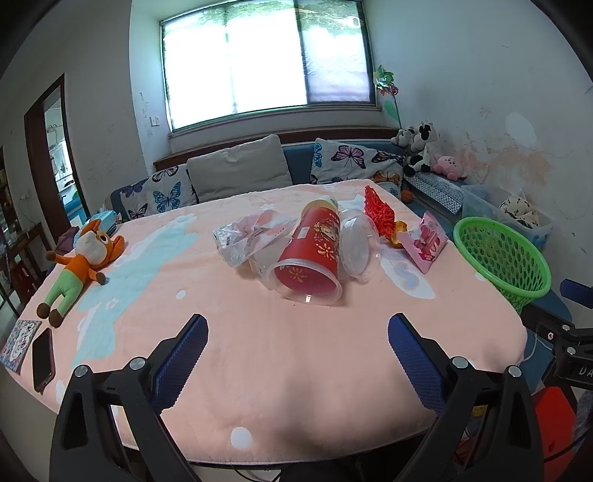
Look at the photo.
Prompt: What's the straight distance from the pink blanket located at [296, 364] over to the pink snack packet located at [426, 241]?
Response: around 0.28 m

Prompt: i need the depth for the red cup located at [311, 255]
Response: around 0.25 m

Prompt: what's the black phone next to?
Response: It's next to a small patterned booklet or card at the left edge of the table.

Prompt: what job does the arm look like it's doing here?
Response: It looks like it's about to tidy or sort the items on the table, though nothing is gripped yet.

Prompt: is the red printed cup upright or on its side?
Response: on its side

